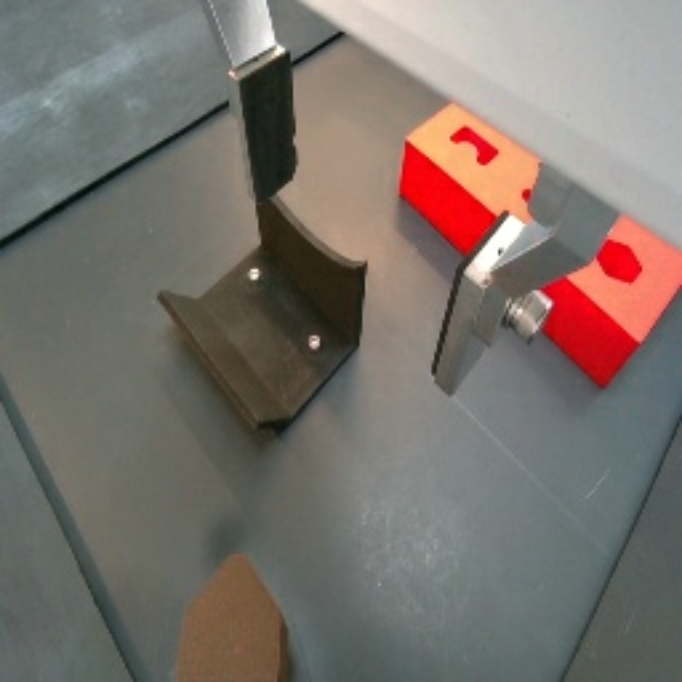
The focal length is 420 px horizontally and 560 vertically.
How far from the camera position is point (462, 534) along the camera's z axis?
0.279 m

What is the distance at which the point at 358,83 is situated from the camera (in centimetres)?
51.1

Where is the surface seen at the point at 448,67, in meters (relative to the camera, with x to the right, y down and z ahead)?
(0.021, -0.037, 0.075)

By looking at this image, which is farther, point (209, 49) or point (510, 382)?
point (209, 49)

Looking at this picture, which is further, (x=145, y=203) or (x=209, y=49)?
(x=209, y=49)

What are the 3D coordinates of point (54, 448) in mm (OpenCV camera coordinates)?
(-204, 59, 302)

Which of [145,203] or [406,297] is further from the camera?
[145,203]

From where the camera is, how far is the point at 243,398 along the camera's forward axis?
11.08 inches

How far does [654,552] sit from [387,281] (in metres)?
0.237

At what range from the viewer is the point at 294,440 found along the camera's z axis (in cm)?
30.7

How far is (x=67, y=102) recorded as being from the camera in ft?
1.340

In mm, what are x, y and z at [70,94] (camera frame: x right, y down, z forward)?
(-262, -184, 410)

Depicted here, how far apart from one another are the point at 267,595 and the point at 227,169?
35.6cm

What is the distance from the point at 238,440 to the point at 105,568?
4.07 inches

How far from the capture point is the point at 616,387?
1.077 feet

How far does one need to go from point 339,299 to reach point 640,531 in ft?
0.769

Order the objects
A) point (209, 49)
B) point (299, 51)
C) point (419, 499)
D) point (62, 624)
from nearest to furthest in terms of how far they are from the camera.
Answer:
1. point (62, 624)
2. point (419, 499)
3. point (209, 49)
4. point (299, 51)

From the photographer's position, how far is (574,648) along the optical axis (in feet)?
0.820

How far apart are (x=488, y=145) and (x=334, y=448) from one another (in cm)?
25.8

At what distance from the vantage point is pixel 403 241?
1.299 ft

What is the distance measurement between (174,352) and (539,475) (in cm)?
28.8

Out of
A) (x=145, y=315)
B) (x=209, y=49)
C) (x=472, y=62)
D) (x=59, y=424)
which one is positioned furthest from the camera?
(x=209, y=49)

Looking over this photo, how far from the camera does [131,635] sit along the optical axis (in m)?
0.251
